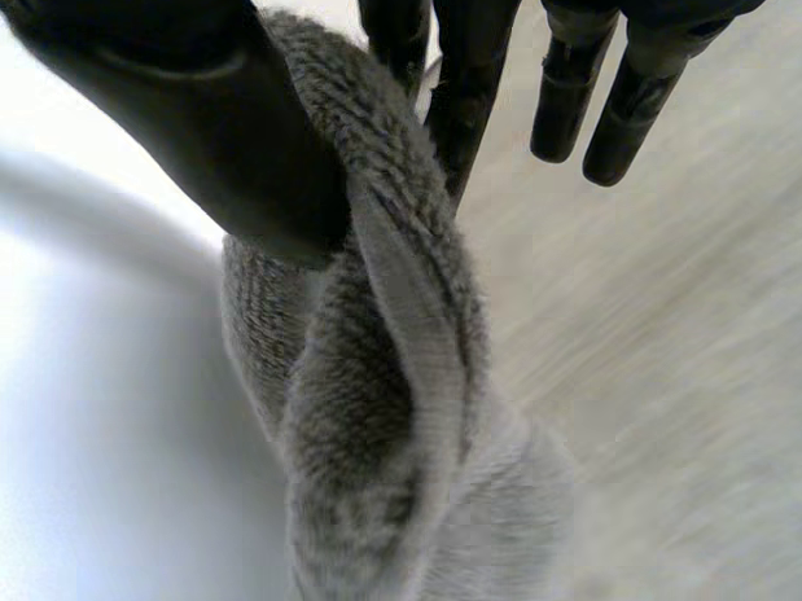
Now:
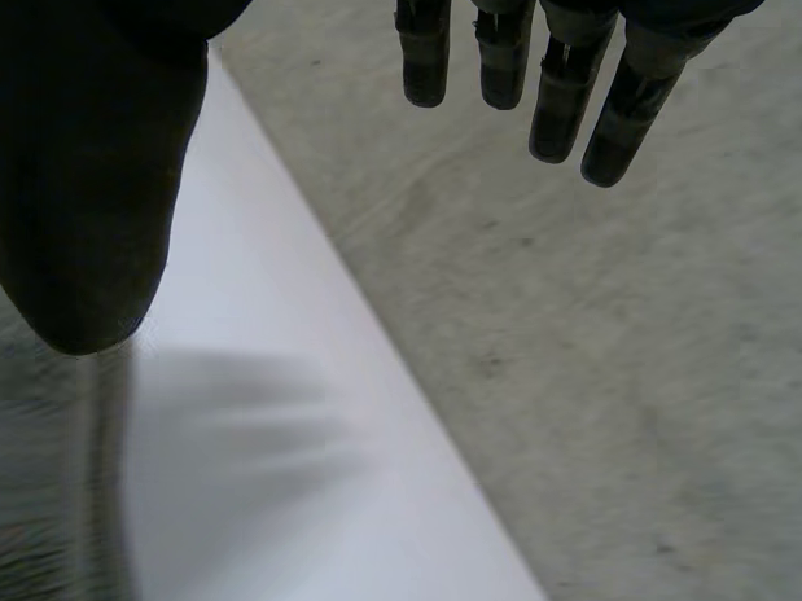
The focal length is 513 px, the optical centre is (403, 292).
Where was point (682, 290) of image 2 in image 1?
[761, 536]
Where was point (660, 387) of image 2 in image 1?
out of view
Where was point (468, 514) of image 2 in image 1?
out of view
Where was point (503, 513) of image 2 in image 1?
out of view
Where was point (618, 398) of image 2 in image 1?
out of view
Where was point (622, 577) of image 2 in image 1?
out of view
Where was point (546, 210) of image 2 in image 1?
[628, 452]
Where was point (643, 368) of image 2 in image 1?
out of view
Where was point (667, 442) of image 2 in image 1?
out of view
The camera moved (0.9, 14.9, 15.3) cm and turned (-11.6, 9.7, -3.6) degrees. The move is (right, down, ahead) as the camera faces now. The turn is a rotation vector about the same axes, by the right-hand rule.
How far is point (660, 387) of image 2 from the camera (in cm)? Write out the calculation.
Same point in image 1: out of view, so can't triangulate
Estimated depth ≈ 42.7 cm
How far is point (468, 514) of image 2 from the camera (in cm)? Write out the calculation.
Same point in image 1: out of view, so can't triangulate
Estimated depth ≈ 42.6 cm
